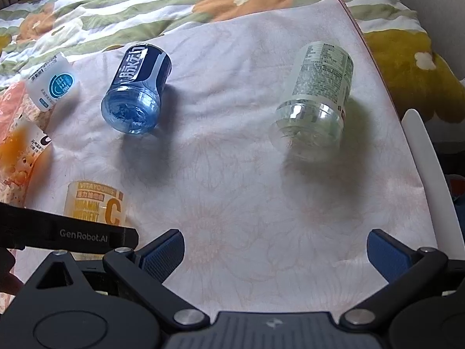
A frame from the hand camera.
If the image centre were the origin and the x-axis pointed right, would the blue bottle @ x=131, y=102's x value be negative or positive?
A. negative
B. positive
A
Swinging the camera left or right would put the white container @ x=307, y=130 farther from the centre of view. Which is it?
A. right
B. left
B
